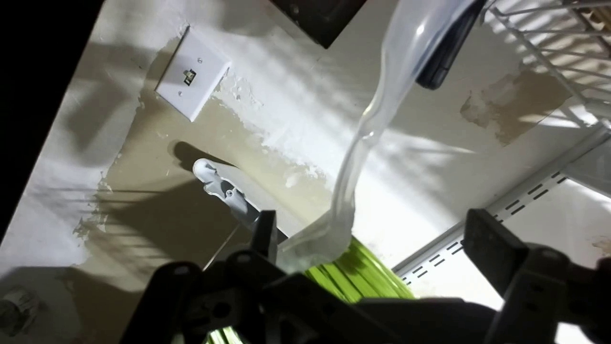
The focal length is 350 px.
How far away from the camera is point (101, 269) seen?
27.02 inches

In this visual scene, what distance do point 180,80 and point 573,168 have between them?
51.3 cm

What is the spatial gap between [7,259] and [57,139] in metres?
0.348

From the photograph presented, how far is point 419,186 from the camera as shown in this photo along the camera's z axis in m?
0.484

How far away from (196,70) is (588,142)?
1.632 ft

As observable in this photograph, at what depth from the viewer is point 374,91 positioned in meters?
0.446

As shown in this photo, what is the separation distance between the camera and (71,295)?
735 millimetres

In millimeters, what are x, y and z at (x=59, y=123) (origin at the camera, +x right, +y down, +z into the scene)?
(-402, -83, 568)

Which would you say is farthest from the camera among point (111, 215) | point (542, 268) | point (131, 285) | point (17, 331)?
point (17, 331)

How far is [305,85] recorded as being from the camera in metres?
0.461

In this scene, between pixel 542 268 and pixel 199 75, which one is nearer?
pixel 542 268

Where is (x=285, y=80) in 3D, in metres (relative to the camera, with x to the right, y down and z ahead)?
(-0.030, -0.125, 0.464)

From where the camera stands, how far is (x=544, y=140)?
0.426 metres

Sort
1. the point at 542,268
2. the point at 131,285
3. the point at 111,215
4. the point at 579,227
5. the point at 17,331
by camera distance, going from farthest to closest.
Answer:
the point at 17,331, the point at 131,285, the point at 111,215, the point at 579,227, the point at 542,268

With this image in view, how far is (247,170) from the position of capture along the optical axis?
20.85 inches

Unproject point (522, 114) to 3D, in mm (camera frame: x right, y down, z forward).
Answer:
(257, -71, 420)

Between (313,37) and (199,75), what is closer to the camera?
(313,37)

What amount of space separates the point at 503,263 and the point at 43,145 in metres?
0.701

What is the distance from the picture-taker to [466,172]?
0.461m

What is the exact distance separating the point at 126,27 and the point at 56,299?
2.009 feet

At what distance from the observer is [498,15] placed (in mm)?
380

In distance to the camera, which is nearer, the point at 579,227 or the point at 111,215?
the point at 579,227

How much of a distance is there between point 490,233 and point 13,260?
0.916m
